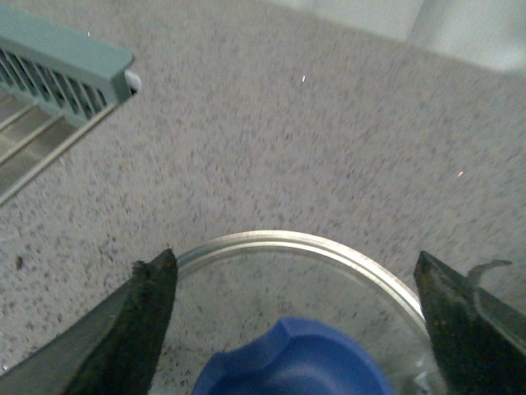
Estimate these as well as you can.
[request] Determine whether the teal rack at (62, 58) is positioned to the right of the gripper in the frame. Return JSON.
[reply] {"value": false}
